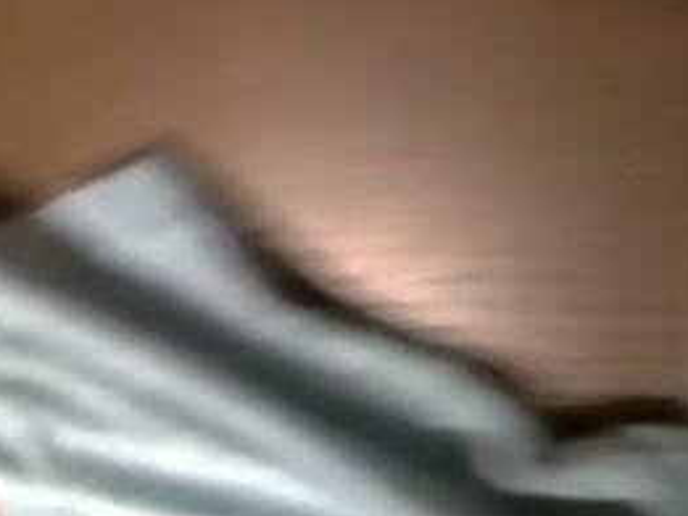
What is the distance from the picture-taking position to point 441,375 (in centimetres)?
19.6

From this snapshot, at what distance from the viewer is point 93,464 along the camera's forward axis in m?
0.231

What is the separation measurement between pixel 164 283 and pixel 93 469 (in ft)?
0.217

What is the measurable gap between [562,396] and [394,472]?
0.043 m

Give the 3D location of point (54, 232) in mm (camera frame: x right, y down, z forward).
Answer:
(-73, -7, 208)

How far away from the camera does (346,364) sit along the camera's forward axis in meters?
0.201

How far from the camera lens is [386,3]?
0.566 feet

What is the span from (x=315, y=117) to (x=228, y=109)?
1.9 centimetres

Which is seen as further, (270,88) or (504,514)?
(504,514)

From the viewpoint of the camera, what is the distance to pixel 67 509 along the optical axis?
0.788 feet

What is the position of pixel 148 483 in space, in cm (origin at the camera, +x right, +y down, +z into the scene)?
(-5.3, 6.2, 22.9)

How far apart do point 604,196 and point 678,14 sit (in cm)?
3.3

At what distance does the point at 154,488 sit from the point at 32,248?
7.4 cm

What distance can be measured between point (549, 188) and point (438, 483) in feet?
0.240

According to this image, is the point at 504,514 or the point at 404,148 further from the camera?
the point at 504,514

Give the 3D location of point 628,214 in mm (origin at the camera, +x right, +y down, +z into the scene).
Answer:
(51, -8, 176)

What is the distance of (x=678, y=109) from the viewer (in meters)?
0.168

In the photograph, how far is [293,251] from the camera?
7.67 inches

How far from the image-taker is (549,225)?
7.09 inches

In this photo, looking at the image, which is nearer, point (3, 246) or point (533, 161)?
point (533, 161)

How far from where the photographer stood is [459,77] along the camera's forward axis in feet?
0.572
